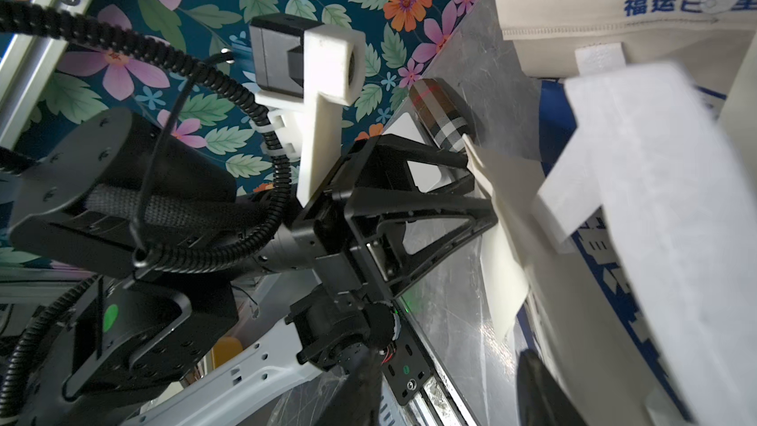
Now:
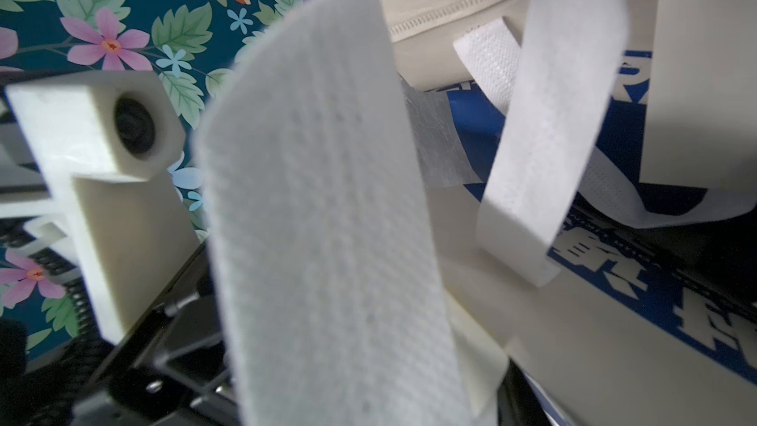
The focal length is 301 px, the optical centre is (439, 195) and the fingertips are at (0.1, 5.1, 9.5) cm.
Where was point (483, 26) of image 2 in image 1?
[604, 45]
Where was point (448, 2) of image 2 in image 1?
[586, 24]
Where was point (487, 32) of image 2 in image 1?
[605, 50]
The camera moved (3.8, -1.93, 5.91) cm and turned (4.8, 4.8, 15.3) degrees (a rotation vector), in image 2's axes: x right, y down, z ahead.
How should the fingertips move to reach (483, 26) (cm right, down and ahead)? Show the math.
Match in image 1: (604, 45)
Lens distortion: small
Without the rotation = (604, 45) rotated by (-4.8, -4.8, -15.3) degrees = (529, 48)
Shift in x = 529 − 483 = 46 px
Pixels from centre = 529 − 439 = 90 px
Depth = (focal length × move right − pixels from centre × move ahead) / shift = (301 × 3.8 − 90 × 5.91) / 46 = (1143.8 − 531.9) / 46 = 611.9 / 46 = 13.3 cm
Right of the camera ≈ 1.9 cm
Down from the camera ≈ -7.0 cm
Offset = (right, down, depth) − fingertips = (1.9, -7.0, 13.3) − (0.1, 5.1, 9.5) = (1.8, -12.1, 3.8) cm
Between the fingers? no
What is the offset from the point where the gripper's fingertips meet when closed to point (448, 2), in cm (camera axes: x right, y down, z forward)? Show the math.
Match in image 1: (586, 24)
Lens distortion: small
Without the rotation = (586, 24) rotated by (-4.8, -4.8, -15.3) degrees = (508, 33)
Shift in x = 508 − 448 = 60 px
Pixels from centre = 508 − 439 = 69 px
Depth = (focal length × move right − pixels from centre × move ahead) / shift = (301 × 3.8 − 69 × 5.91) / 60 = (1143.8 − 407.79) / 60 = 736.01 / 60 = 12.3 cm
Right of the camera ≈ 0.3 cm
Down from the camera ≈ -7.4 cm
Offset = (right, down, depth) − fingertips = (0.3, -7.4, 12.3) − (0.1, 5.1, 9.5) = (0.2, -12.5, 2.8) cm
Between the fingers? no
